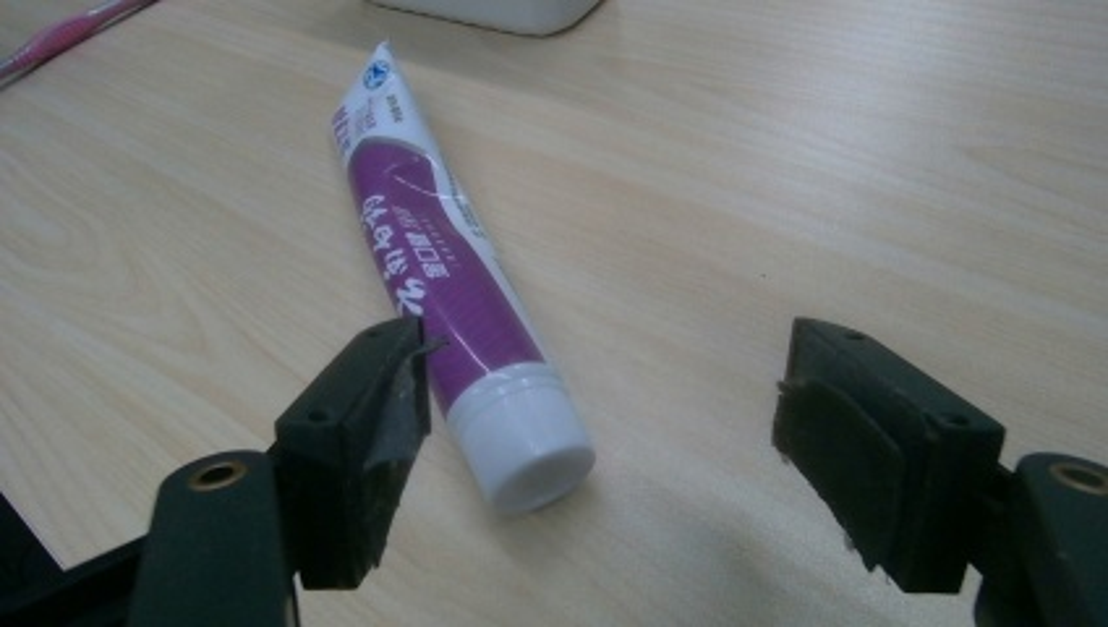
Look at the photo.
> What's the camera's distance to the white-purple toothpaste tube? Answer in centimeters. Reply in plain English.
12.6 cm, roughly.
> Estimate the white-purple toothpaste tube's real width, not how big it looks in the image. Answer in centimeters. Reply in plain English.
3.0 cm wide.
